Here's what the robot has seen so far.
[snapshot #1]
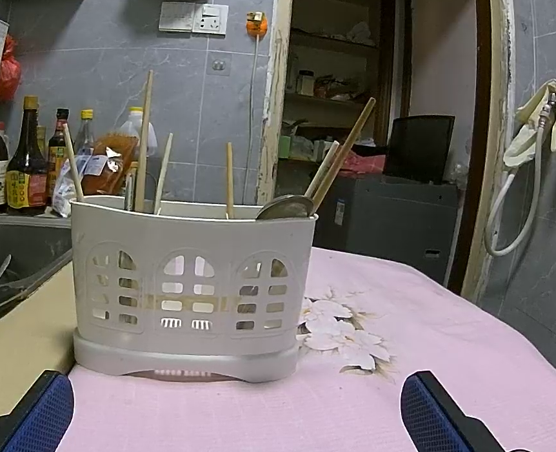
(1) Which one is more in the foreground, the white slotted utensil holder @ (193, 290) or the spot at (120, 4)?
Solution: the white slotted utensil holder @ (193, 290)
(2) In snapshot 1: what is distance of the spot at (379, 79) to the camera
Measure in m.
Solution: 2.21 metres
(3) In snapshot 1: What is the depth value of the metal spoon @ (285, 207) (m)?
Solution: 0.27 metres
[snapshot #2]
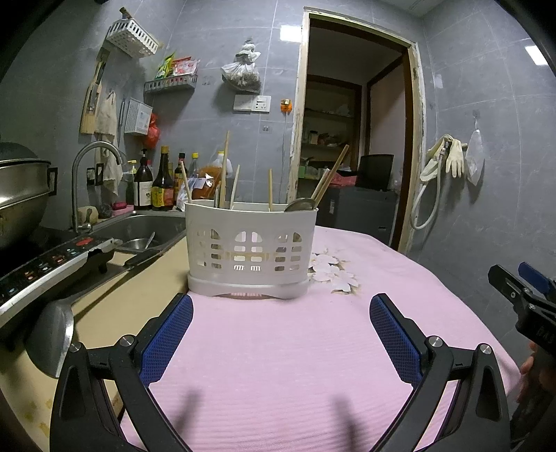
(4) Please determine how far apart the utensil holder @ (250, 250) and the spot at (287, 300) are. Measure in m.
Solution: 0.09 metres
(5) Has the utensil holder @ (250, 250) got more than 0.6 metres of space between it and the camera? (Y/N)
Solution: N
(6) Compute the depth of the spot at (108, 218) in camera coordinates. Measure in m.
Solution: 0.60 metres
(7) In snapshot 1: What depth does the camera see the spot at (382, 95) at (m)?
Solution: 2.21 metres
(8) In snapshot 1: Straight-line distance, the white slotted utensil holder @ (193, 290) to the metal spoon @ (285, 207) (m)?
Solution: 0.09 metres
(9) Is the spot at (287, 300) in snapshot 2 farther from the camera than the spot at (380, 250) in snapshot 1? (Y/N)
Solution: N
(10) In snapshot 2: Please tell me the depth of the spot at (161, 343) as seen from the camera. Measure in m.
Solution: 0.07 metres
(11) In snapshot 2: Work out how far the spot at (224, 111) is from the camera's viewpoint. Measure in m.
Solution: 0.86 metres
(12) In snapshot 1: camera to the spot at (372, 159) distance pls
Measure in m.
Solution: 2.01 metres
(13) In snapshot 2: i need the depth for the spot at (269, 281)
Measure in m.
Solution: 0.29 metres
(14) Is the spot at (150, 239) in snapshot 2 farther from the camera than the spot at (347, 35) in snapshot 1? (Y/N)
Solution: N
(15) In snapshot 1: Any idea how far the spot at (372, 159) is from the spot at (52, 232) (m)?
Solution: 1.65 metres
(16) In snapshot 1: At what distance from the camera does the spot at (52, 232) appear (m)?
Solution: 0.69 metres
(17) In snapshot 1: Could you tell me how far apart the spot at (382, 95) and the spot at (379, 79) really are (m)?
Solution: 0.11 metres
